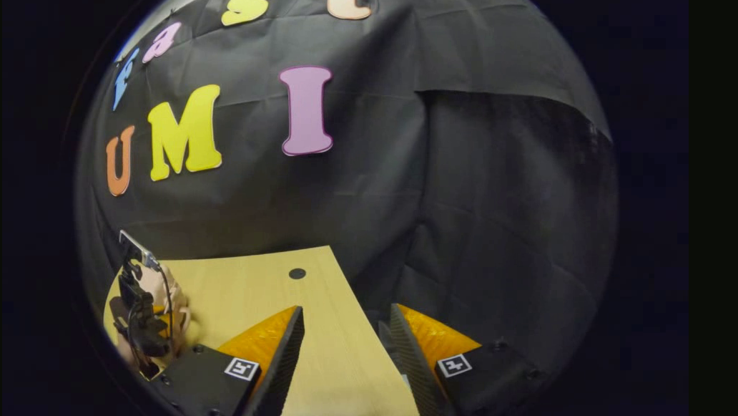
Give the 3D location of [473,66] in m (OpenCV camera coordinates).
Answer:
(0.371, -0.541, 0.560)

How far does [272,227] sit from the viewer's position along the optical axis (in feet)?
2.41

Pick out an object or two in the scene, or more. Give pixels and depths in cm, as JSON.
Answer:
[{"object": "wood-grain table", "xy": [324, 376], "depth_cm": 31.5}]

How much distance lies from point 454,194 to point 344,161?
1.418ft

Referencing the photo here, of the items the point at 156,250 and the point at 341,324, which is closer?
the point at 341,324

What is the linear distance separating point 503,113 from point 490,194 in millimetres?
311

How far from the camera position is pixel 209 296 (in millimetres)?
493

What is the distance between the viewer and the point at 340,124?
2.294 feet

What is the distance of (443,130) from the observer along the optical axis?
79.8 cm

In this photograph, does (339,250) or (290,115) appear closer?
(290,115)

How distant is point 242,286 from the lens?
562mm

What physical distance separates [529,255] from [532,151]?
362 mm

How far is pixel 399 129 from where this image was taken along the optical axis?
81.0 centimetres

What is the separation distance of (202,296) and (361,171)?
0.72 meters

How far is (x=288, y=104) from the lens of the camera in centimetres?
59.4

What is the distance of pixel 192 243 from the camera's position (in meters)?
0.64

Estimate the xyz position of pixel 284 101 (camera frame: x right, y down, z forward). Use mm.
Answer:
(-252, -375, 587)

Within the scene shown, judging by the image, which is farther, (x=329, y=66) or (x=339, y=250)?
(x=339, y=250)
